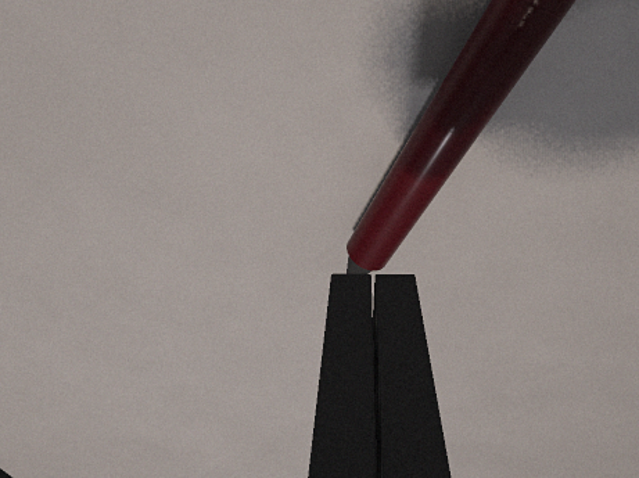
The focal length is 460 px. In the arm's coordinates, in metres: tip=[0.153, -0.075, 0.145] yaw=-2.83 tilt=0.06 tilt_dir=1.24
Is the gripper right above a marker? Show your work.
Marker: pixel (460, 111)
Going straight down, the gripper lands at: (375, 126)
Gap right in the picture ~ 0.023 m
Gap up in the picture ~ 0.017 m
Picture right, in the arm's axes = (cos(yaw), sin(yaw)) = (cos(-2.83), sin(-2.83)) = (-0.952, -0.307)
Picture up, in the arm's axes = (-sin(yaw), cos(yaw)) = (0.307, -0.952)
Move = gap right * picture right + gap up * picture up = 0.023 * (-0.952, -0.307) + 0.017 * (0.307, -0.952) = (-0.017, -0.023) m
New position = tip + move = (0.153, -0.075) + (-0.017, -0.023) = (0.136, -0.098) m
Distance to move = sqrt((-0.017)**2 + (-0.023)**2) = 0.029 m
Lined up (within 0.02 m)? 0.029 >= 0.02, so no
